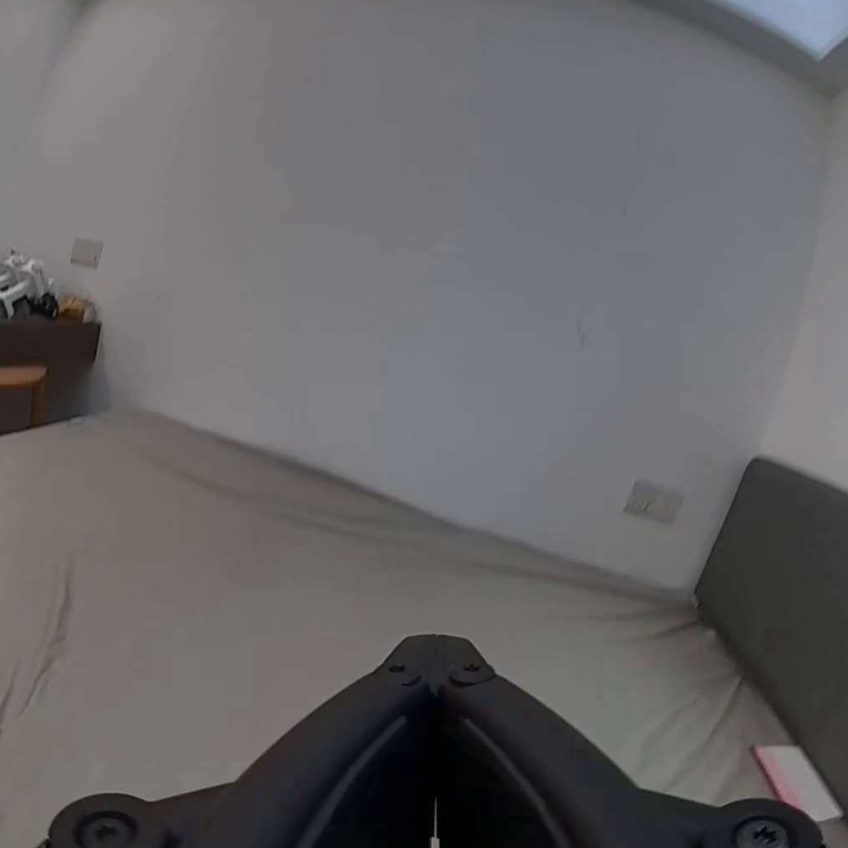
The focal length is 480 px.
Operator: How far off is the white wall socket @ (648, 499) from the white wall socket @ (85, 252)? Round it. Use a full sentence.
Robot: From the white wall socket @ (85, 252) to the white wall socket @ (648, 499) it is 222 cm.
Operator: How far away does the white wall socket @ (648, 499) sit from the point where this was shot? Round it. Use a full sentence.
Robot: The white wall socket @ (648, 499) has a depth from the camera of 137 cm.
